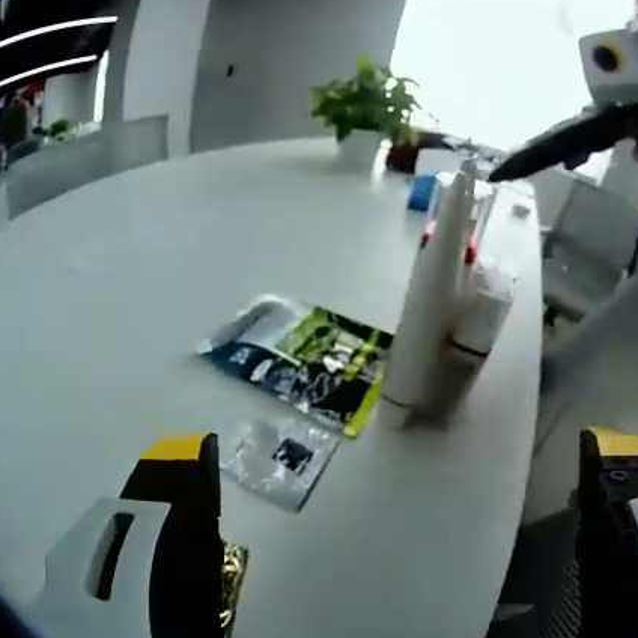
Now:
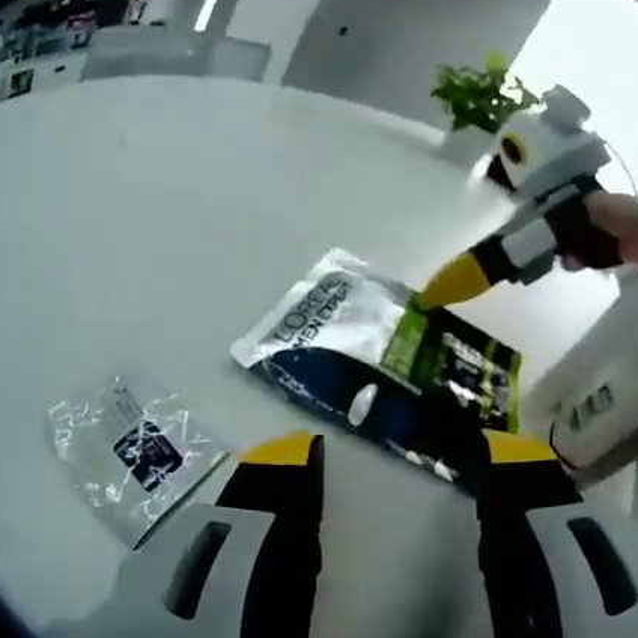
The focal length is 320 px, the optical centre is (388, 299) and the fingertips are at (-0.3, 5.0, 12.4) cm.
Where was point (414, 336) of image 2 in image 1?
[308, 332]
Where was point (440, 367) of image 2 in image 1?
[320, 349]
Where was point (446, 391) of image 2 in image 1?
[319, 363]
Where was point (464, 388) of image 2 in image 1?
[335, 361]
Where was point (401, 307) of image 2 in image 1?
[302, 317]
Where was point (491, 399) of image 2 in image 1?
[358, 368]
